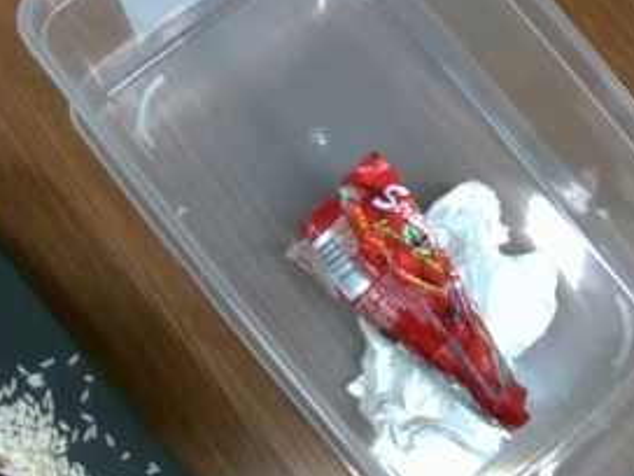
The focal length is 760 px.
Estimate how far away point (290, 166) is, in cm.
40.4
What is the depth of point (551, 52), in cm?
34.3
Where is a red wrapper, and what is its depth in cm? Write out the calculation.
Pixel: (374, 255)
Edges: (331, 197), (525, 392)
Size in pixels = sqrt((525 - 331)^2 + (392 - 197)^2) = 275 px
True size ≈ 12.3 cm
Depth = focal length * true size / size in pixels = 760 * 12.3 / 275 = 34.0 cm
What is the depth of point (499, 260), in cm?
38.3
